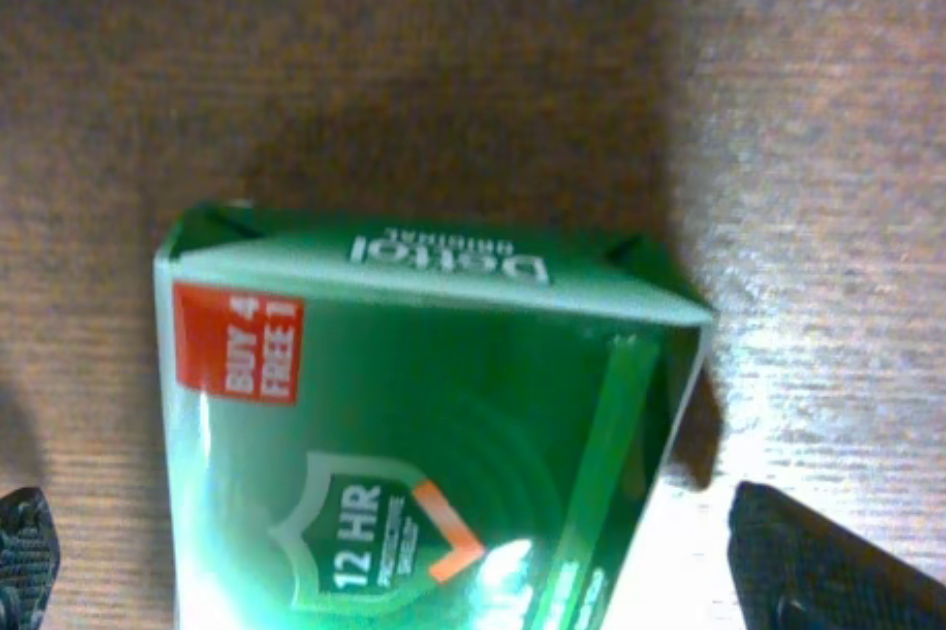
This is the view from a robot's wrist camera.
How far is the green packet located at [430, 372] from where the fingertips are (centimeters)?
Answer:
4.0 centimeters.
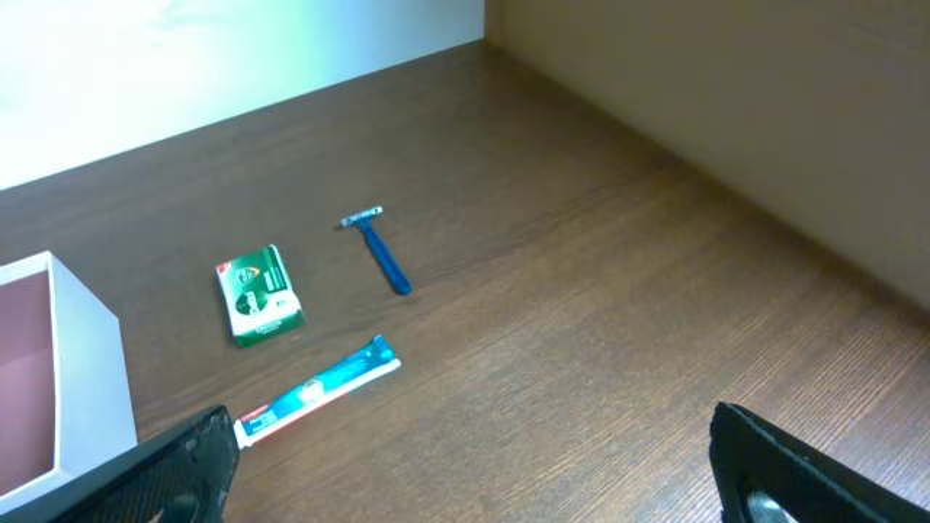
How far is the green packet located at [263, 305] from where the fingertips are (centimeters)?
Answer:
35.0 centimeters.
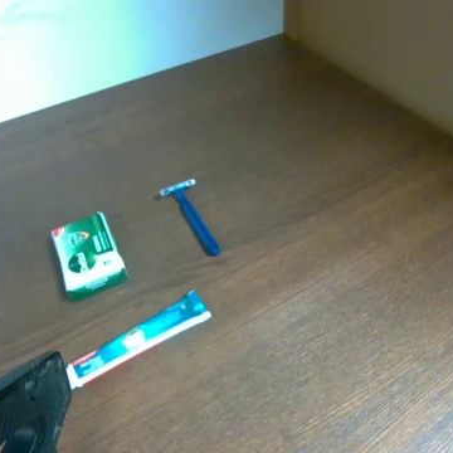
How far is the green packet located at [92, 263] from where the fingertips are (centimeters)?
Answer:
35.1 centimeters.
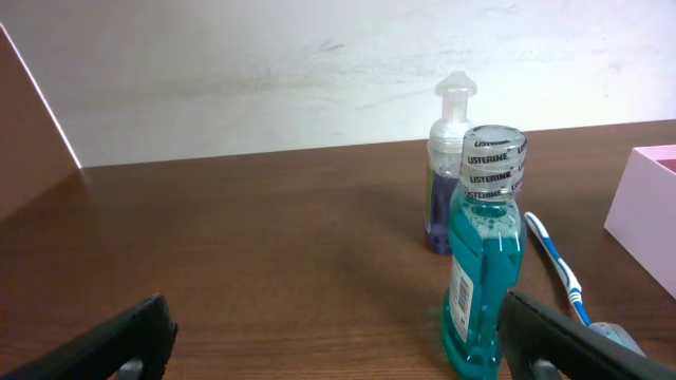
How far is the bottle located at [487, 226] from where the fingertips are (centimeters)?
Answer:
12.1 centimeters.
